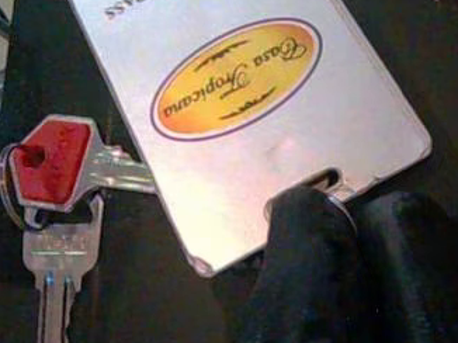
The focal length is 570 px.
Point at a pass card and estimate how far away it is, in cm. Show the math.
Location: (242, 63)
Opposite edges: (127, 123), (343, 4)
Size in the image = √((343 - 127)² + (123 - 4)²) = 247 px
True size ≈ 5.6 cm
Distance from the camera = focal length · true size / size in the image = 570 · 5.6 / 247 = 12.9 cm
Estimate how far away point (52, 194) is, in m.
0.124
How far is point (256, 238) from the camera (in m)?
0.115
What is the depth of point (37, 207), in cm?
12.5
